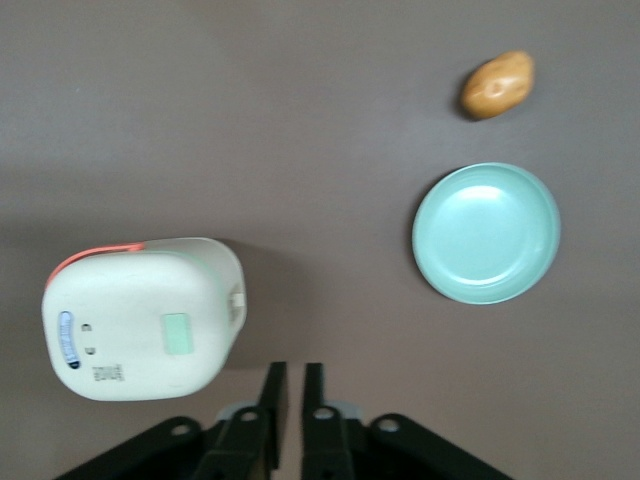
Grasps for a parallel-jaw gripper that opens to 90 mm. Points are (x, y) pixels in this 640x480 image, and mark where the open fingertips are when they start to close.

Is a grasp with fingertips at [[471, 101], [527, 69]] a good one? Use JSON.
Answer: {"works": false, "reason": "finger_hits_object"}

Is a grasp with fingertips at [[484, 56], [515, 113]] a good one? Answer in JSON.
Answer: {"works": true}

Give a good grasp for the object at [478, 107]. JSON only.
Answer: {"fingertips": [[479, 59], [511, 116]]}

